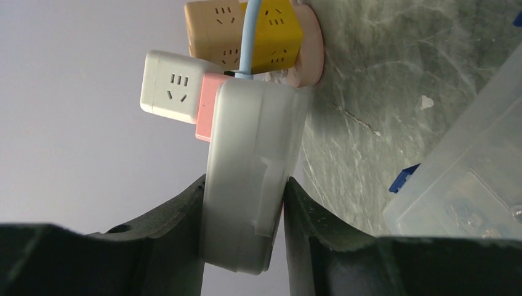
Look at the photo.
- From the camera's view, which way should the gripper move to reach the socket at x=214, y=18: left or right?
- left
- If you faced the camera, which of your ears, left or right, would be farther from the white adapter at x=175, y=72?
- left
